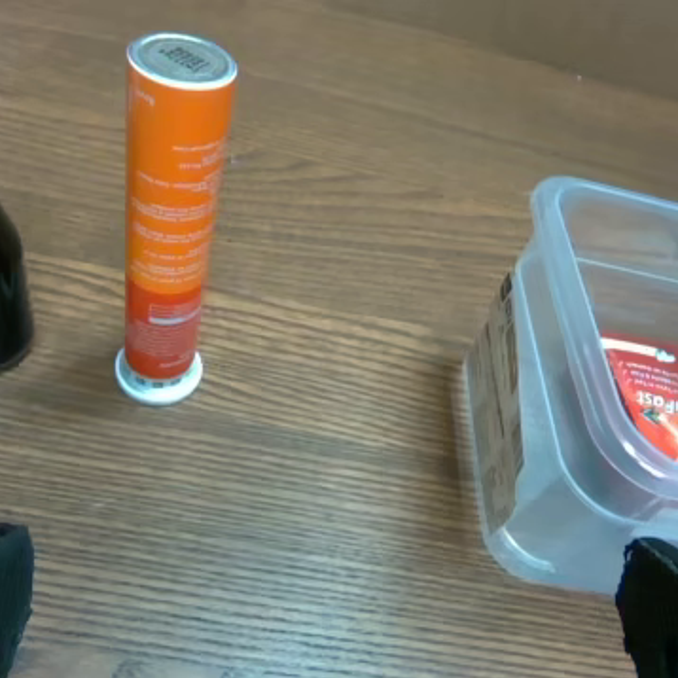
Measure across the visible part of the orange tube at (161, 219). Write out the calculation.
Physical size ≈ 2.5 cm
Endpoints: (127, 218), (214, 221)
Apparent size = √((214 − 127)² + (221 − 218)²) = 87 px
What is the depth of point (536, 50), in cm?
56.2
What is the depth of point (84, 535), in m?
0.206
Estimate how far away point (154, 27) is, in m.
0.436
